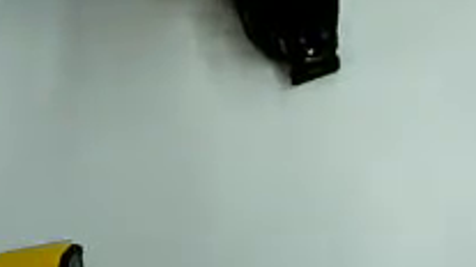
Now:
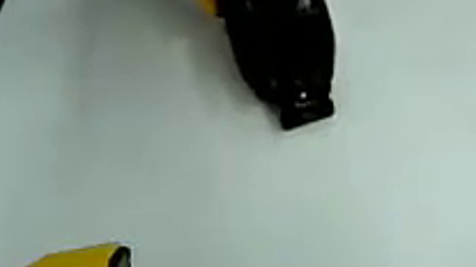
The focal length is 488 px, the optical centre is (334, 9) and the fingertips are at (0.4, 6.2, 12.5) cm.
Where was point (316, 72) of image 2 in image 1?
[323, 28]
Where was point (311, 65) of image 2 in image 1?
[318, 22]
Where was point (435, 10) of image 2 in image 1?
out of view
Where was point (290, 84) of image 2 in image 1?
[297, 42]
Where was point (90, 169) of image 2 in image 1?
[93, 131]
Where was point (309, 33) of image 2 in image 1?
out of view
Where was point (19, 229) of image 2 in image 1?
[20, 197]
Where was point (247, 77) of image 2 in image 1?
[252, 36]
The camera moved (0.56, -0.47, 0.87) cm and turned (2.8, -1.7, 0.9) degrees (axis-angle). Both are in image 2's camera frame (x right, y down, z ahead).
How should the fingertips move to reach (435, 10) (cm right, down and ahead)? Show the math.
In image 1: out of view, so can't triangulate
Depth ≈ 26.4 cm
Right of the camera = (x - centre x) × depth / focal length = (435 - 334) × 26.4 / 488 = 5.5 cm
Down from the camera = (y - centre y) × depth / focal length = (10 - 9) × 26.4 / 488 = 0.1 cm
From the fingertips = (right, down, depth) - fingertips = (5.5, 0.1, 26.4) - (0.4, 6.2, 12.5) = (5.1, -6.1, 13.9) cm
Is that point where the fingertips would close? no
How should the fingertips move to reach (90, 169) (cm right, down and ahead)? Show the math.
In image 1: (93, 131)
Lens distortion: too large to triangulate
Depth ≈ 19.3 cm
Right of the camera ≈ -11.0 cm
Down from the camera ≈ 7.2 cm
From the fingertips = (right, down, depth) - fingertips = (-11.0, 7.2, 19.3) - (0.4, 6.2, 12.5) = (-11.4, 1.0, 6.8) cm
Is that point where the fingertips would close? no
